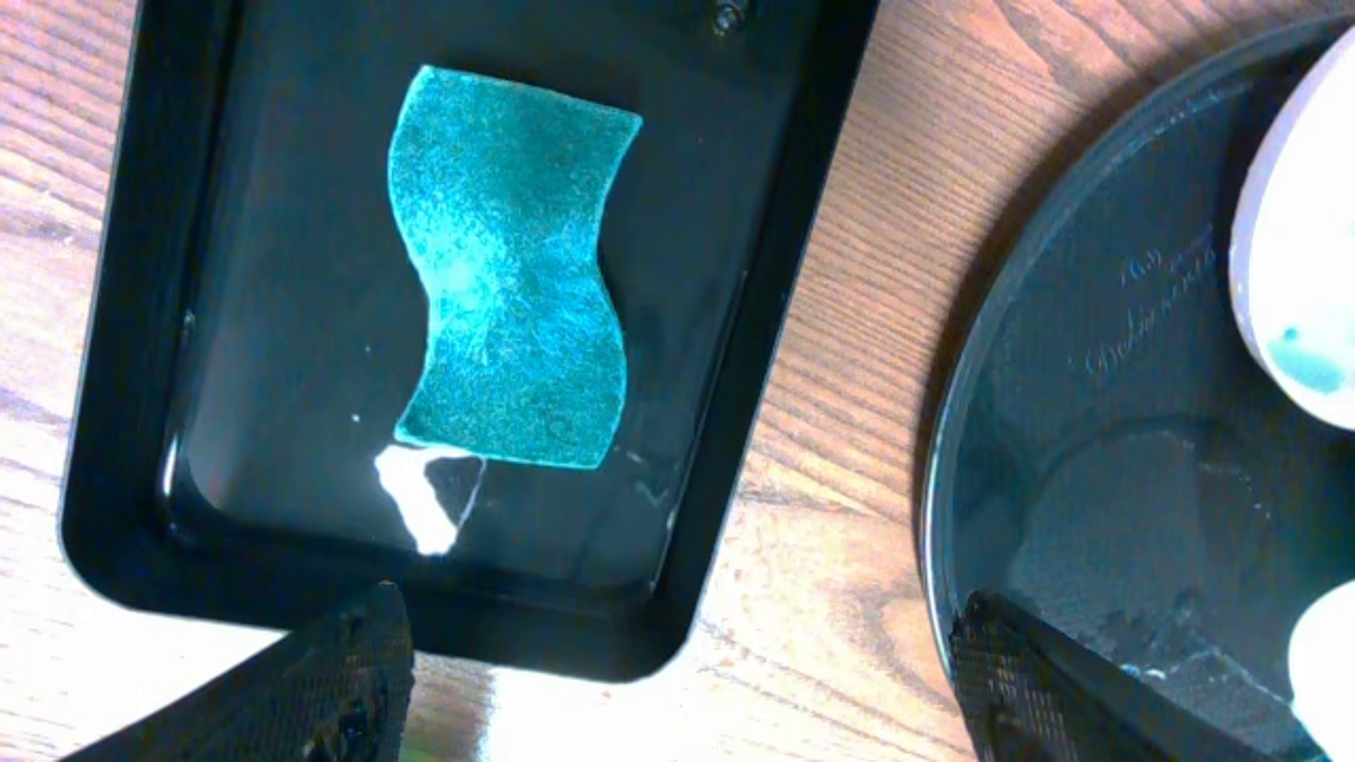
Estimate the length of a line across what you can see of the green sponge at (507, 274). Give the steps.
Physical span: about 11.3 cm
Edge pixels: (497, 459), (518, 85)
Apparent span = sqrt((518 - 497)^2 + (459 - 85)^2) = 375 px
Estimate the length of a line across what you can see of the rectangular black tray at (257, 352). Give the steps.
Physical span: about 19.0 cm
Edge pixels: (105, 243), (774, 345)
Apparent span = sqrt((774 - 105)^2 + (345 - 243)^2) = 677 px
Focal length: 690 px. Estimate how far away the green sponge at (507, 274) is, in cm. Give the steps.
Distance = focal length * physical span / apparent span = 690 * 11.3 / 375 = 20.8 cm
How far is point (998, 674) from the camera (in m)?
0.08
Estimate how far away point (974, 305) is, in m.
0.27
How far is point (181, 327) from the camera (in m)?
0.21
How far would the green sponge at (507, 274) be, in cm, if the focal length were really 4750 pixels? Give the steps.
Distance = focal length * physical span / apparent span = 4750 * 11.3 / 375 = 143.1 cm
